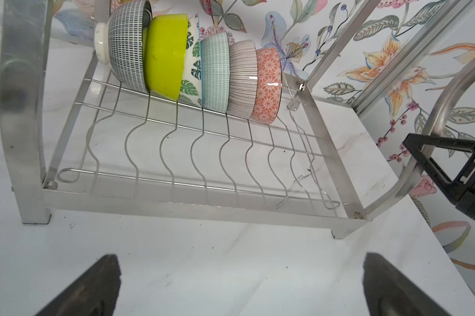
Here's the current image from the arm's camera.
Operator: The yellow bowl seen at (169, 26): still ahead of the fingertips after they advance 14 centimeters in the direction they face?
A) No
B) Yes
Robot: B
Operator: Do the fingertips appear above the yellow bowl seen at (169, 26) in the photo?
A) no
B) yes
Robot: A
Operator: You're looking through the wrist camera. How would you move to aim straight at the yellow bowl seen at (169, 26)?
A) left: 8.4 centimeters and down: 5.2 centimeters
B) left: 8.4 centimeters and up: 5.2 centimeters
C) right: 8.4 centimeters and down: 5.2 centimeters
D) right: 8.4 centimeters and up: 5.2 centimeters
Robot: B
